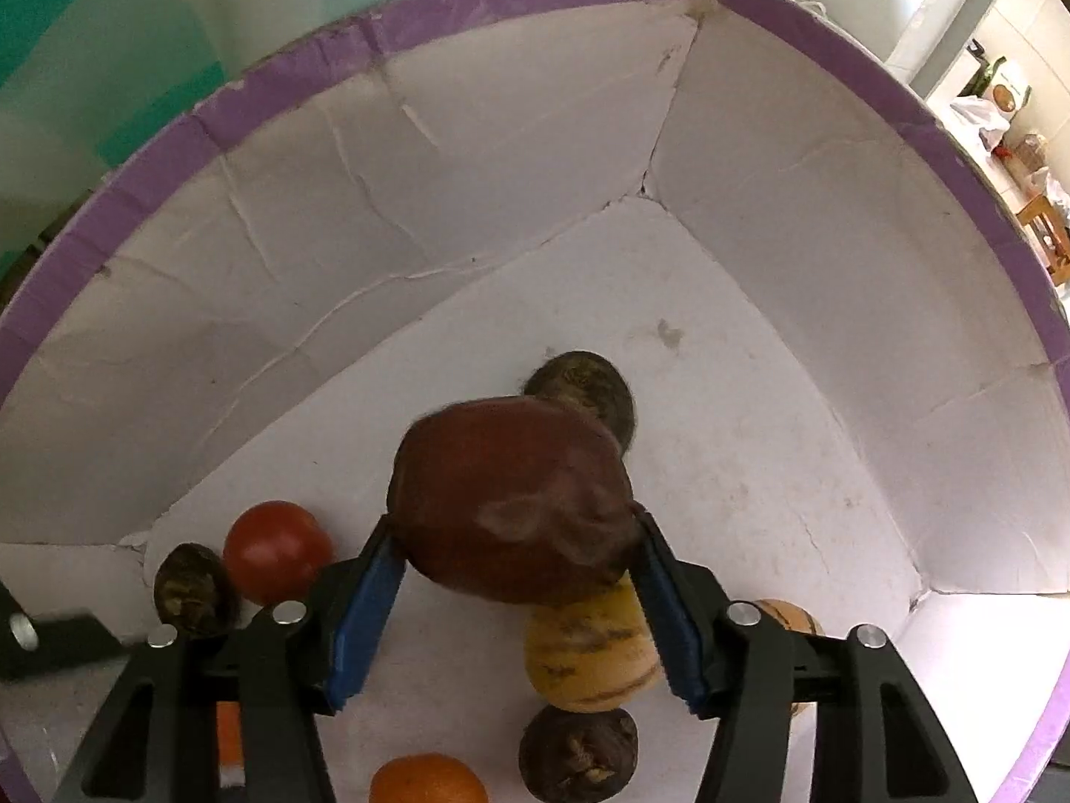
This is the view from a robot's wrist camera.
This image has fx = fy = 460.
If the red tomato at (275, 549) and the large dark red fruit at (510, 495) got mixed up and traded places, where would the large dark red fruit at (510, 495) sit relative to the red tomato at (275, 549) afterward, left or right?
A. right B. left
B.
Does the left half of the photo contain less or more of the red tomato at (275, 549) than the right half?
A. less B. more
B.
